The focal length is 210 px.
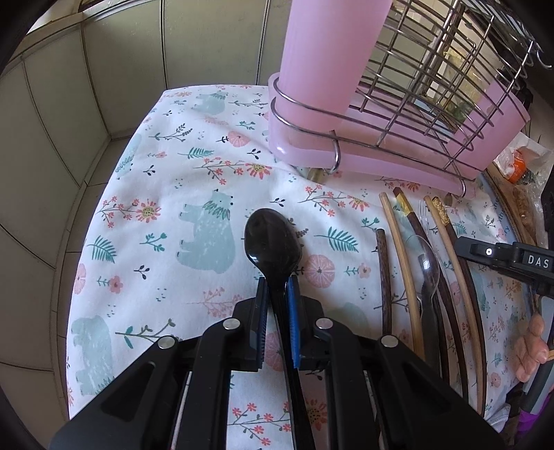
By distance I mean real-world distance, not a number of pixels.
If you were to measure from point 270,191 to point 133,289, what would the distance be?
0.393 feet

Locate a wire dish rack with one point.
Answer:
(433, 80)

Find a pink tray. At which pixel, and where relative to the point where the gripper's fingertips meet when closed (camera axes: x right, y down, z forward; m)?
[381, 162], offset (0.086, -0.089, 0.025)

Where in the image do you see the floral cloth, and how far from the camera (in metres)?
(166,207), 0.139 metres

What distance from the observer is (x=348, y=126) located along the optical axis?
0.16 meters

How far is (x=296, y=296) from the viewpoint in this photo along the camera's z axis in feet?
0.32

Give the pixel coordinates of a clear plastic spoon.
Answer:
[427, 256]

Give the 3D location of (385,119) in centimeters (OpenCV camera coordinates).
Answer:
(11.9, -11.9, 19.0)

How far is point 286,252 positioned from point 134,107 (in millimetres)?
1055

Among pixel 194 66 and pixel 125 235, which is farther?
pixel 194 66

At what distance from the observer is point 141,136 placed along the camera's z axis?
16.6cm

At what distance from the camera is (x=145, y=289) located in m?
0.11

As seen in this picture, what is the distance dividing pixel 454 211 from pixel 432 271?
0.425ft

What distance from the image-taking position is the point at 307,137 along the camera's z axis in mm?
147

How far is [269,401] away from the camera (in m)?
0.09

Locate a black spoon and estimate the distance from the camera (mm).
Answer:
[271,238], 124 mm

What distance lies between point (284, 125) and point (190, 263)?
0.12 m

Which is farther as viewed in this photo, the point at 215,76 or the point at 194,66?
the point at 215,76

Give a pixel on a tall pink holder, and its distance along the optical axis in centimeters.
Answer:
[329, 55], 9.3 centimeters

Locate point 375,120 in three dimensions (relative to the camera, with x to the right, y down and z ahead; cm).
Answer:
(10.2, -11.2, 18.4)

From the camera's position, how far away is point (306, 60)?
0.10 metres

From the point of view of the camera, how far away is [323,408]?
0.285ft

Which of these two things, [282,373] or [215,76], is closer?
[282,373]
